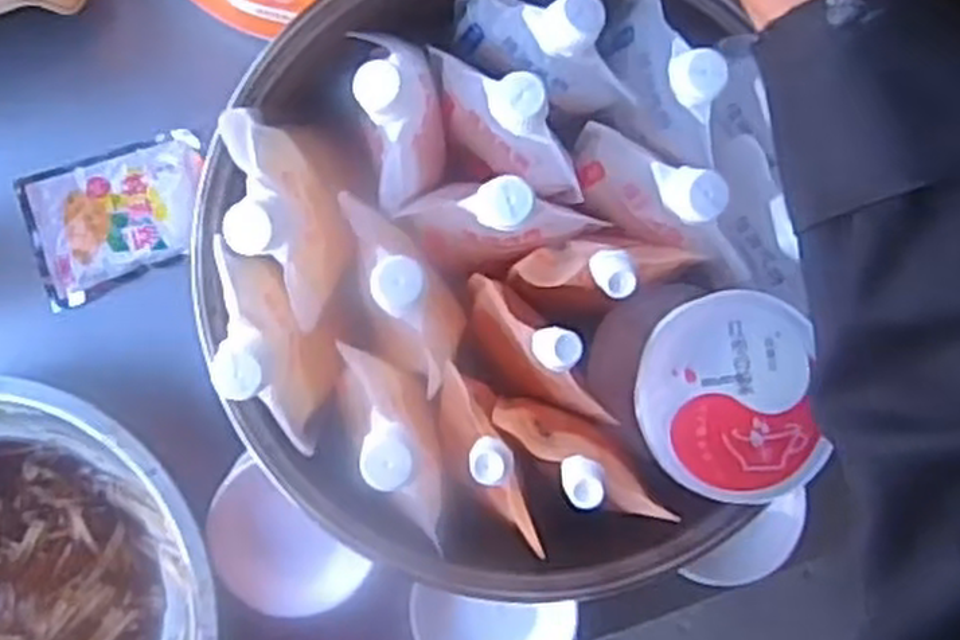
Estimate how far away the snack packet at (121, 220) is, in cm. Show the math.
Edges: (23, 220), (204, 162)
Actual size ~ 12.5 cm
Size in the image = sqrt((204 - 23)**2 + (220 - 162)**2) = 190 px
Focal length ~ 1010 px
Distance = focal length * actual size / size in the image = 1010 * 12.5 / 190 = 66.4 cm
